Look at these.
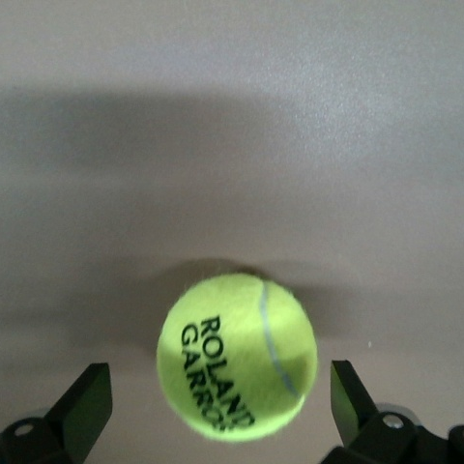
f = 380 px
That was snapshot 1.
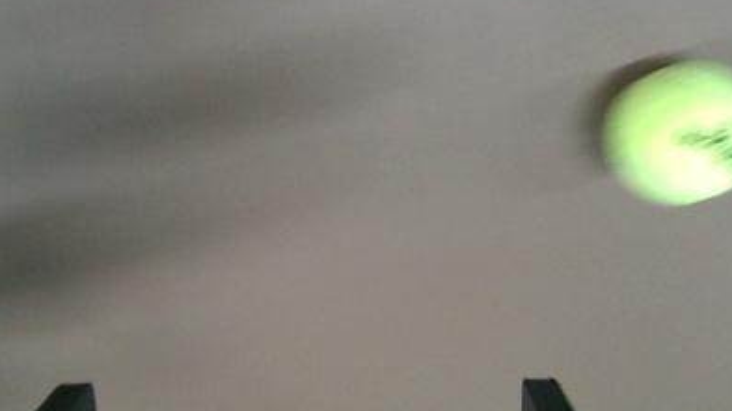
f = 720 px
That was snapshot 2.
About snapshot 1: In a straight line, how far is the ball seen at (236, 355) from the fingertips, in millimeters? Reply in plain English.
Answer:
The gap is 37 millimetres.
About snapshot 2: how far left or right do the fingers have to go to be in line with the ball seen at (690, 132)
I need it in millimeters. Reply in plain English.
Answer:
Looks like 162 millimetres right.
